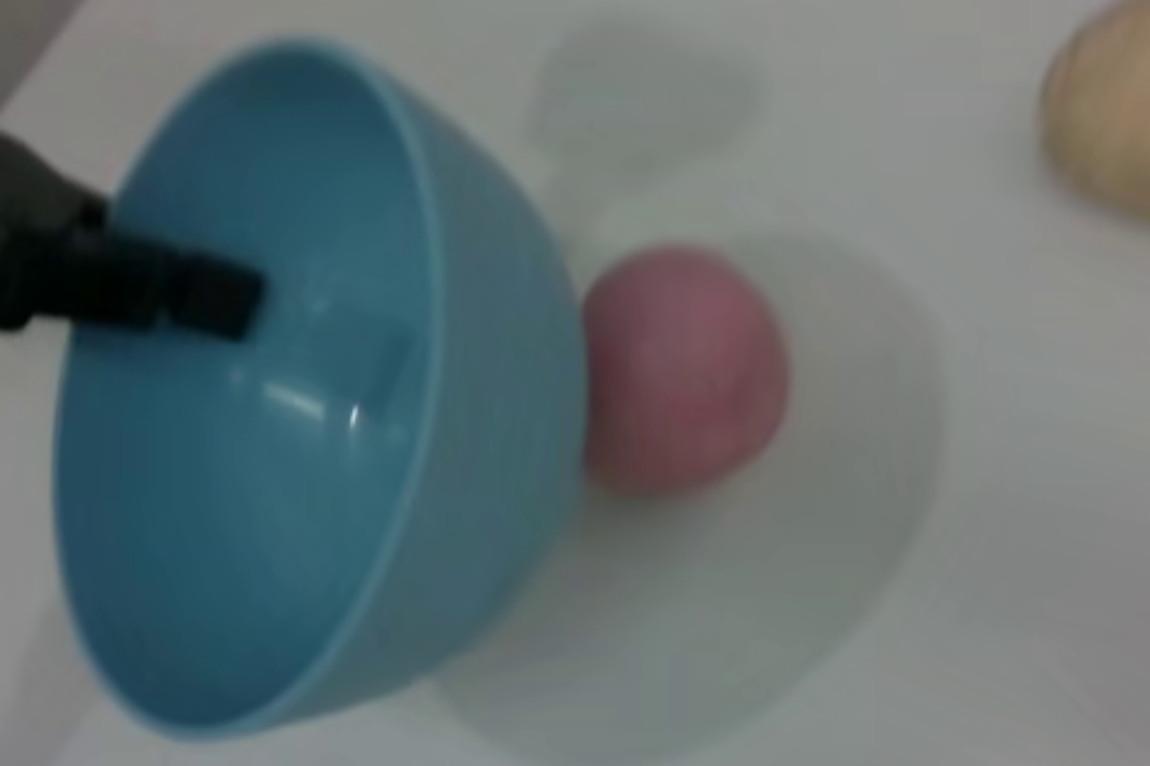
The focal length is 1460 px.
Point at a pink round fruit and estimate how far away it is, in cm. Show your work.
Position in the image: (684, 370)
Opposite edges: (684, 247), (688, 491)
Size in pixels = sqrt((688 - 684)^2 + (491 - 247)^2) = 244 px
Real size ≈ 6.0 cm
Distance from the camera = focal length * real size / size in pixels = 1460 * 6.0 / 244 = 35.9 cm
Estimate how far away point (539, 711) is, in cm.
36.6
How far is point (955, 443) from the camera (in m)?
0.339
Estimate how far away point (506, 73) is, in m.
0.522
